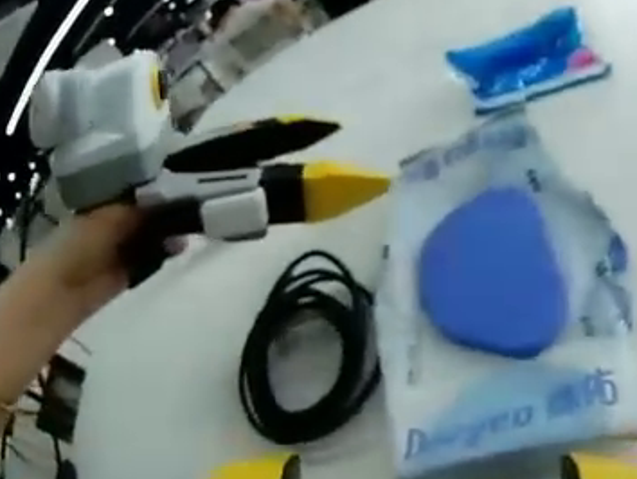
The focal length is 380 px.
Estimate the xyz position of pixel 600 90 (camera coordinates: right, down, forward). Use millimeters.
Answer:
(202, -126, 219)

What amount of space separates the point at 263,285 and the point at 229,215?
151 mm

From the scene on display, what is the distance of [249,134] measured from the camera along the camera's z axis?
23.0cm

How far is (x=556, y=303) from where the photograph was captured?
0.138m

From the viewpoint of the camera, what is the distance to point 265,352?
24.9 centimetres

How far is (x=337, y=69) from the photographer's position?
0.585m

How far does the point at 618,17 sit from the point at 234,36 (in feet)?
7.646

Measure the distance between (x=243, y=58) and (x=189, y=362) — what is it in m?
2.407

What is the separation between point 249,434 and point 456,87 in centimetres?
34.4

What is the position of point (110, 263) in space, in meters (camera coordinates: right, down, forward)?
(-0.118, 0.009, 0.190)

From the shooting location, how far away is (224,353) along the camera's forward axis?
296 mm

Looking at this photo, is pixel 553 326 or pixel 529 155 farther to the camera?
pixel 529 155

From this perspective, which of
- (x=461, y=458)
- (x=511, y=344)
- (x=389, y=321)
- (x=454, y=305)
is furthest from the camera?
(x=389, y=321)

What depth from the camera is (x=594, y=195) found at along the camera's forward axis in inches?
6.80

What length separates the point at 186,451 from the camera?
26.1cm

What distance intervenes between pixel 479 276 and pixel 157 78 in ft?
0.666

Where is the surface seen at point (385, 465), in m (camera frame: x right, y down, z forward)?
(0.027, 0.107, 0.158)

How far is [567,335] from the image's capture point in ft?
0.419

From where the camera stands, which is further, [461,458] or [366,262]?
[366,262]

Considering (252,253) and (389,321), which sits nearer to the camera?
(389,321)

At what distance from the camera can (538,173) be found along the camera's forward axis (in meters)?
0.192

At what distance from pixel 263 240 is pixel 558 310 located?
0.273 metres

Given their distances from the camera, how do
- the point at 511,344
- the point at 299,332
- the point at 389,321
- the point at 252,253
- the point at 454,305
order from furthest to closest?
the point at 252,253 > the point at 299,332 > the point at 389,321 > the point at 454,305 > the point at 511,344
